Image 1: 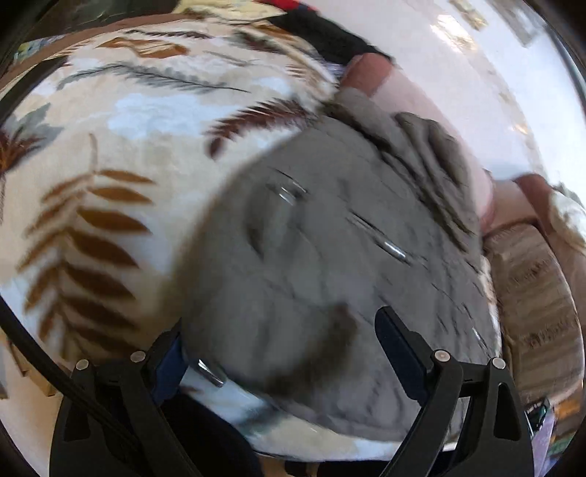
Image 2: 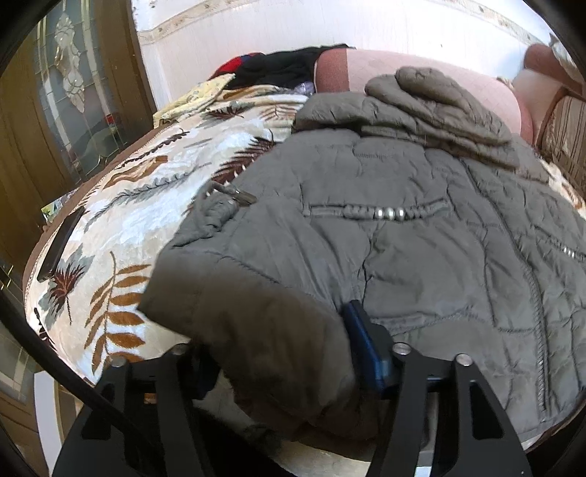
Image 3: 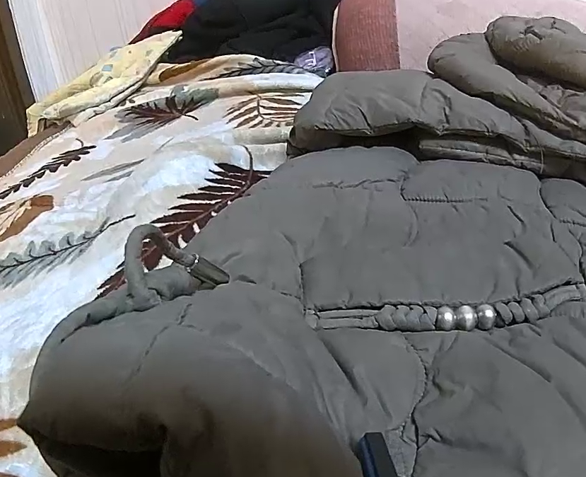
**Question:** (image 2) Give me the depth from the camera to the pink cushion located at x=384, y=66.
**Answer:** 45.5 centimetres

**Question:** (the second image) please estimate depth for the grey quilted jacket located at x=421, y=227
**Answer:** 14.7 centimetres

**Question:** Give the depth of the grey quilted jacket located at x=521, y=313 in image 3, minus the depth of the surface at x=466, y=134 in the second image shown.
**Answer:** -5.1 centimetres

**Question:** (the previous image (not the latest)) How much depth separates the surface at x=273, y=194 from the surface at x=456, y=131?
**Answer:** 4.1 centimetres

